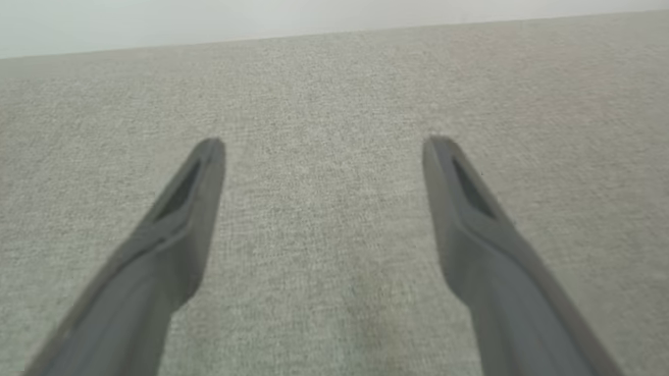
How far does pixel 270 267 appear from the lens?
0.548 feet

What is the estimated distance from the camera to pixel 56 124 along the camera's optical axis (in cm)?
23.5

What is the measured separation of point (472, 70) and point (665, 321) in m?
0.166

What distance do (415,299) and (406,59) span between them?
17.6 centimetres

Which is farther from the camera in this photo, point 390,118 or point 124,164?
point 390,118

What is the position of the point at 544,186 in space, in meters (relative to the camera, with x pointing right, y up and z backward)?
(0.082, 0.001, -0.197)

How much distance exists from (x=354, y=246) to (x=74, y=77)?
8.19 inches

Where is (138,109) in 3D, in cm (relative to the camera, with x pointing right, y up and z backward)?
(-10.0, 4.0, -24.5)

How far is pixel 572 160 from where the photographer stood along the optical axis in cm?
21.0

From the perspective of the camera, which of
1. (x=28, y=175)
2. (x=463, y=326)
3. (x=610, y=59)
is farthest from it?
(x=610, y=59)

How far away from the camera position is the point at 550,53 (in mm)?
301

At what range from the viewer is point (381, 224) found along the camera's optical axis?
0.594 feet

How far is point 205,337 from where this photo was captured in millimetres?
148

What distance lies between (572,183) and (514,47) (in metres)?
0.146

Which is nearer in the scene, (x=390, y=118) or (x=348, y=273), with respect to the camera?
(x=348, y=273)

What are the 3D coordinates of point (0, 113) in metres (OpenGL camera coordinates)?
(-0.174, 0.039, -0.246)

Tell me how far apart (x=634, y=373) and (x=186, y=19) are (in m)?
0.448

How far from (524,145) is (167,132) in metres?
0.161

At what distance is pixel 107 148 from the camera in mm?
218

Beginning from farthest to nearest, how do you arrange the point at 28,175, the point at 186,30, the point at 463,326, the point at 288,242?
the point at 186,30 → the point at 28,175 → the point at 288,242 → the point at 463,326

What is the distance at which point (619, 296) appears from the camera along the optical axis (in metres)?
0.161

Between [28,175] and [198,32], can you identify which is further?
[198,32]

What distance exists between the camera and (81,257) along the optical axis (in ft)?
0.557
